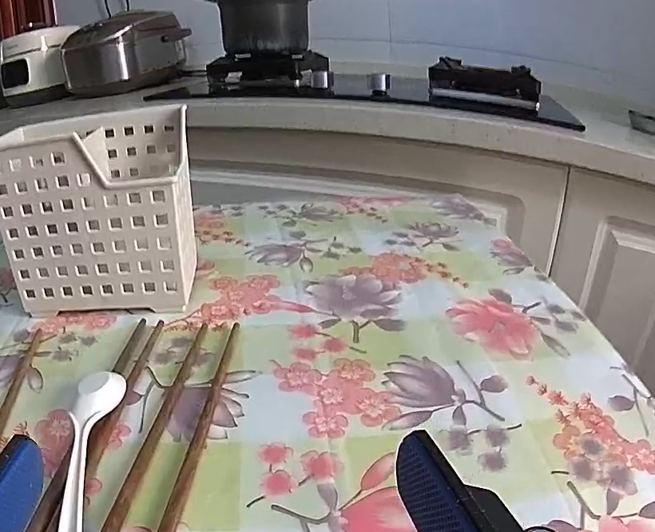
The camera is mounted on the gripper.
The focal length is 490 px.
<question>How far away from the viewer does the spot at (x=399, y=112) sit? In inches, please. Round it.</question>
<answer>It's about 27 inches away.</answer>
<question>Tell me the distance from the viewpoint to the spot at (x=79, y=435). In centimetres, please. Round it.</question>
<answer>Roughly 22 centimetres.</answer>
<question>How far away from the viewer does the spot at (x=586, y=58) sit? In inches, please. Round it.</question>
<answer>Roughly 41 inches from the viewpoint.</answer>
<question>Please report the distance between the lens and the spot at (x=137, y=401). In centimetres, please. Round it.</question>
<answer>It's roughly 28 centimetres from the lens.</answer>
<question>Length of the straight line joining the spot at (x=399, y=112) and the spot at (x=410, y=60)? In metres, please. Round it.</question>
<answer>Estimated: 0.61 metres.</answer>
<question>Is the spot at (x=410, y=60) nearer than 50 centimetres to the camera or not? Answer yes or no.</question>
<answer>no</answer>
